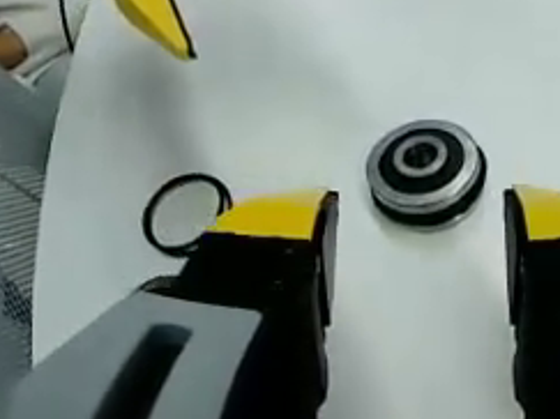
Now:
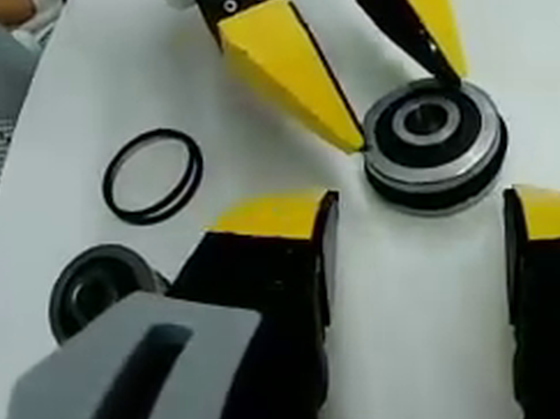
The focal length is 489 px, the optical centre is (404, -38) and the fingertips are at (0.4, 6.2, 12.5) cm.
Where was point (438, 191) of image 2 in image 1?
[432, 212]
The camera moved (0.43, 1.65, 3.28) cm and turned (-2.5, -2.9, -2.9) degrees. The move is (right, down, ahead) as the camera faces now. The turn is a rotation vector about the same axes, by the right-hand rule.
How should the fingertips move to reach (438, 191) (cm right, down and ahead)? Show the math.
Same point in image 1: (432, 212)
Lens distortion: too large to triangulate
Depth by eye ≈ 12.1 cm
Right of the camera ≈ 0.9 cm
Down from the camera ≈ 6.2 cm
Offset = (right, down, depth) - fingertips = (0.9, 6.2, 12.1) - (0.4, 6.2, 12.5) = (0.5, 0.0, -0.4) cm
Is that point where the fingertips would close? yes
